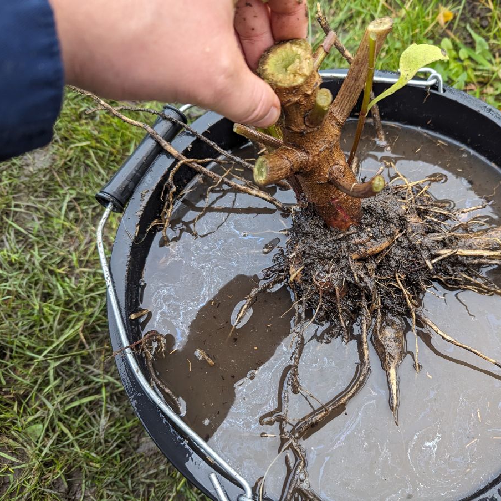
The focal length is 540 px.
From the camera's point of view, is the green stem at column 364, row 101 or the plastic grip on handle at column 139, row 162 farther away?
plastic grip on handle
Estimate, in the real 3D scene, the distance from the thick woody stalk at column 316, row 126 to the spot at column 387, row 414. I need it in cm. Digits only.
16.3
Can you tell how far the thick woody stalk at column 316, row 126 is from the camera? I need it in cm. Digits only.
25.9
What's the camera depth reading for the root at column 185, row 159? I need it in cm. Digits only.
33.9
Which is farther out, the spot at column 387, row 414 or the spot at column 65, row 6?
spot at column 387, row 414
